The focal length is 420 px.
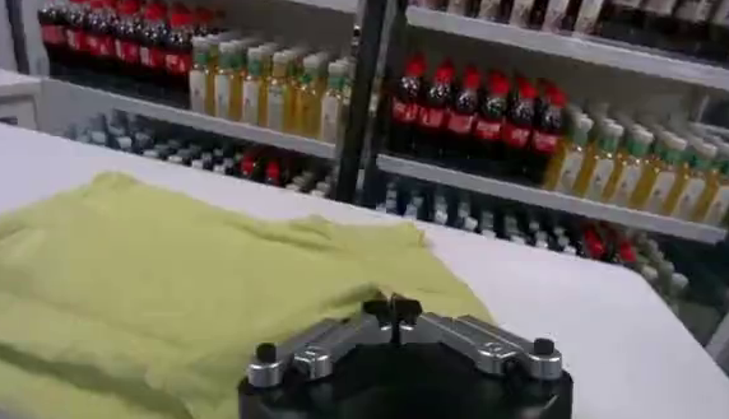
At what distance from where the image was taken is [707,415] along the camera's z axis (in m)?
0.351

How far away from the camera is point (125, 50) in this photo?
115.1 centimetres

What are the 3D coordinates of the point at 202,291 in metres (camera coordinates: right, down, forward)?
(-0.150, 0.075, 0.393)

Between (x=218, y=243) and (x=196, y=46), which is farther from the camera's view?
(x=196, y=46)

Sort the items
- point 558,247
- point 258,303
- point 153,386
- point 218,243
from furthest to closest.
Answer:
point 558,247, point 218,243, point 258,303, point 153,386

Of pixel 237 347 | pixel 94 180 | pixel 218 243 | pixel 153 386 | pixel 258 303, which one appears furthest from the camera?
pixel 94 180

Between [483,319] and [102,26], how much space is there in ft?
4.085

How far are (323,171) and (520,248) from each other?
0.842m

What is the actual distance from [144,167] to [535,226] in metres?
1.020

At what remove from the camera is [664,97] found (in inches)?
48.58

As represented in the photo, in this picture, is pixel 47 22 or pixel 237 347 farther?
pixel 47 22

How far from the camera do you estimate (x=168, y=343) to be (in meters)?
0.326

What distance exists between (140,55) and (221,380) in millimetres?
1117

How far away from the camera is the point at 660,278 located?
1089 mm

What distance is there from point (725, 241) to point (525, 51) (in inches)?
28.68

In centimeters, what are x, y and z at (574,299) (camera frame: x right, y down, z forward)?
(25.0, 10.8, 48.9)

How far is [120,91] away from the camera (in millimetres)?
1194

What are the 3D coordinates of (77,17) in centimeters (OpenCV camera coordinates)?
(-76.4, -51.1, 115.4)

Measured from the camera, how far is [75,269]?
0.387 metres

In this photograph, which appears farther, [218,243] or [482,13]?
[482,13]

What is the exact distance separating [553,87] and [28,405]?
1.186 meters

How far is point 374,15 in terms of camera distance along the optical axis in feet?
2.987

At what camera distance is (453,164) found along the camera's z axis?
1095 millimetres
